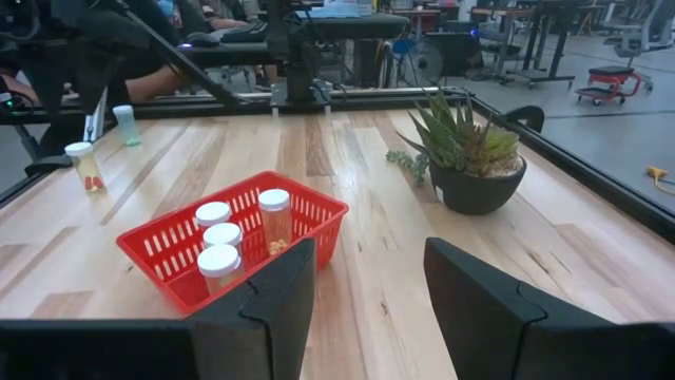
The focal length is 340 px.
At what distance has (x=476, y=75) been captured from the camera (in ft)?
11.838

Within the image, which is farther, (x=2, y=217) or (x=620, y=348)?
(x=2, y=217)

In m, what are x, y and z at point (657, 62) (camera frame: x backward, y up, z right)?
(-3.661, 1.387, 3.452)

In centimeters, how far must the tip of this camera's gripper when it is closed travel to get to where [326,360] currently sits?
15.0

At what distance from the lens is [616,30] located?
11.990 feet

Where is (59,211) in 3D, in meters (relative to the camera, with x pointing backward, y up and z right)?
(-0.396, -0.024, -0.326)

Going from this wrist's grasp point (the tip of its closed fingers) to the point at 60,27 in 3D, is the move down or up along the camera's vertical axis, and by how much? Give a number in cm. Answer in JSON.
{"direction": "up", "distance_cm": 19.9}

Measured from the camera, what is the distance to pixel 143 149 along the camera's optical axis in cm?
55.2

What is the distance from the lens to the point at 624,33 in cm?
362.7

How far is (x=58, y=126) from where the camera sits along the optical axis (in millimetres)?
654

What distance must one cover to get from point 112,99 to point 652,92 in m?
5.025

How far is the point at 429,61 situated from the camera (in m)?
3.430

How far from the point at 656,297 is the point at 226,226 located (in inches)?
13.70

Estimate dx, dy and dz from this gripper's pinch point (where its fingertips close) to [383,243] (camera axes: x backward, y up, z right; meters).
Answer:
(-0.230, -0.033, 0.035)

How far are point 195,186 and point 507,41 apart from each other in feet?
13.191

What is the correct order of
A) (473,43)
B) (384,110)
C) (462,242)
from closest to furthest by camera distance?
(462,242)
(384,110)
(473,43)

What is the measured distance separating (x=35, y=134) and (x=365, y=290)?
698mm

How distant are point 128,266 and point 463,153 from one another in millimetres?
336

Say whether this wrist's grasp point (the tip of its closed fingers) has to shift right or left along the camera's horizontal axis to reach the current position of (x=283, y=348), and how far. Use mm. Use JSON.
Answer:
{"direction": "left", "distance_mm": 21}

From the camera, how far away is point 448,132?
0.342 m

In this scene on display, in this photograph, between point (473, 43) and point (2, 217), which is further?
point (473, 43)

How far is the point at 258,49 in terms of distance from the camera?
1.113 metres

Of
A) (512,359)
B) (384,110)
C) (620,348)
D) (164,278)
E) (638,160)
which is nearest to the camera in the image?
(620,348)

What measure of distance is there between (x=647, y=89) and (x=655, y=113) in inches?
30.13

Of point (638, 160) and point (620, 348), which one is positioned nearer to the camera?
point (620, 348)

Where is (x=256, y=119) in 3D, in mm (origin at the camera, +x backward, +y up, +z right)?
(-677, 142, -160)

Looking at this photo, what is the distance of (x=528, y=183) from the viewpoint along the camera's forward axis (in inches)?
17.56
